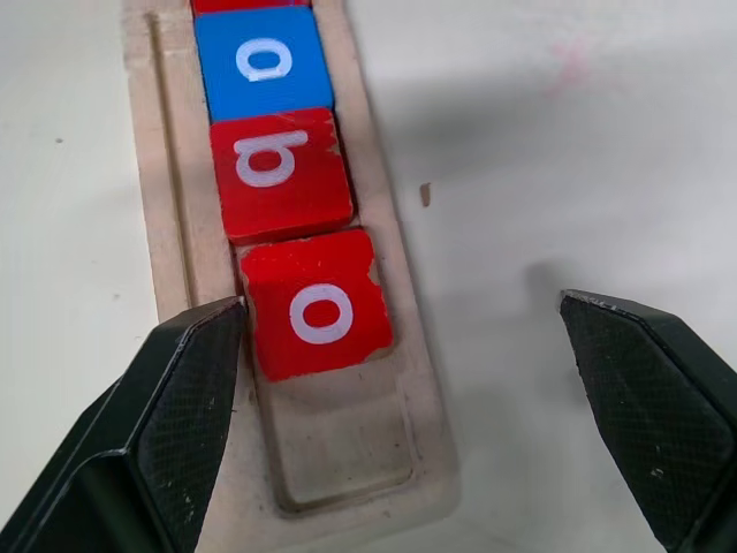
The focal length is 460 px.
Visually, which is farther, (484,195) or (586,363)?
(484,195)

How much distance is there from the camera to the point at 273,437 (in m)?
0.10

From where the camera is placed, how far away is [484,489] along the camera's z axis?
110 mm

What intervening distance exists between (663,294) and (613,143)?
0.159 ft

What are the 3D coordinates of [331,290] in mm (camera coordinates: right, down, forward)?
(-8, 4, 107)

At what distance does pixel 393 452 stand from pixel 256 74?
0.10 m

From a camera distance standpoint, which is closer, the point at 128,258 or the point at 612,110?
the point at 128,258

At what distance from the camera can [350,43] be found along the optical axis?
13.4 centimetres

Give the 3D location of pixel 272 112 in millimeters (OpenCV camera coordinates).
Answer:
(-24, -43, 118)

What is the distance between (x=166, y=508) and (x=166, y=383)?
0.056 ft

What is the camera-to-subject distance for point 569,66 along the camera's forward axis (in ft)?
0.47

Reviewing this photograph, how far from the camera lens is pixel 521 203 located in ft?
0.43

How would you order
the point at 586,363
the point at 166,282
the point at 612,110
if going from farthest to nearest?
the point at 612,110
the point at 166,282
the point at 586,363

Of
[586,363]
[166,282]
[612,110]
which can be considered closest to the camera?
[586,363]

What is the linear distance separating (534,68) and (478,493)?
0.13m

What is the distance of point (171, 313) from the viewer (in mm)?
111

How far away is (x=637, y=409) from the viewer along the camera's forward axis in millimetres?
75

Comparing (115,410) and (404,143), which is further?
(404,143)

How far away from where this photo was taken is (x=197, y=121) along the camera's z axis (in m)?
0.12

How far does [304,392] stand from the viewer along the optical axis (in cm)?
10.8

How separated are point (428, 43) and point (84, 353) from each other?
0.13m

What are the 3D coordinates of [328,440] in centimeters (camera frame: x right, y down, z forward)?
(-0.8, 3.9, 10.7)
